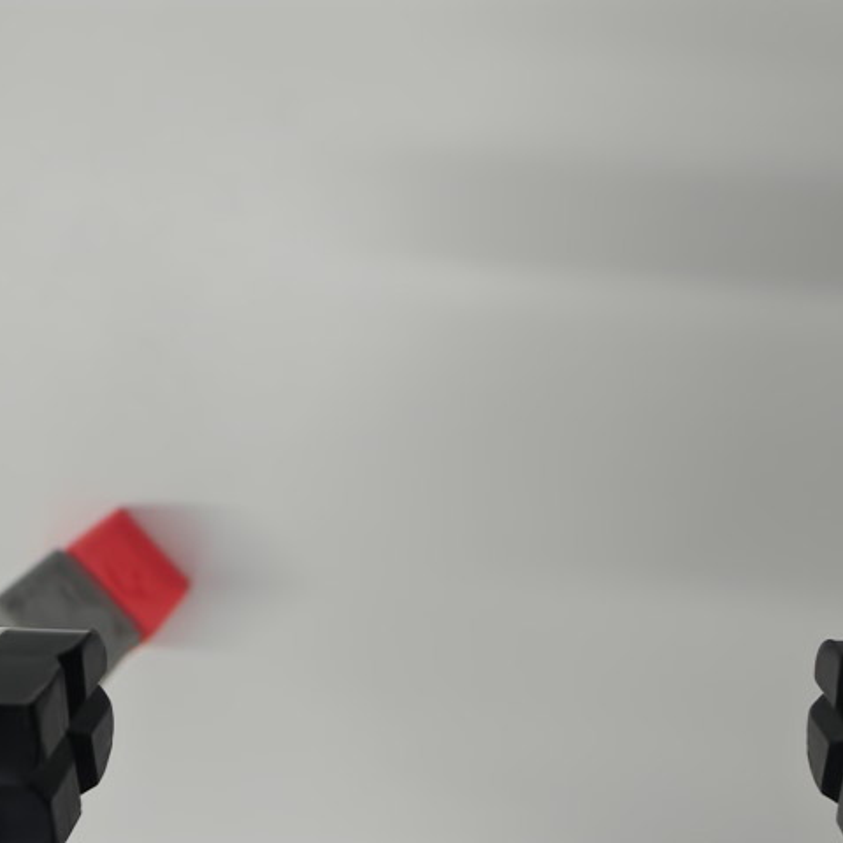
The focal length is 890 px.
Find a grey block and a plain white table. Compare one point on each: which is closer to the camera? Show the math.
Grey block: at (57, 606), depth: about 36.5 cm
Plain white table: at (569, 439), depth: about 42.8 cm
Depths: 36.5 < 42.8
Answer: grey block
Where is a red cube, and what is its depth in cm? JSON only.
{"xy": [130, 571], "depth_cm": 41.6}
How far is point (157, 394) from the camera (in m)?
0.426
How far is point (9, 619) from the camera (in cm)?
33.9
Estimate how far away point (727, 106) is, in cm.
39.1
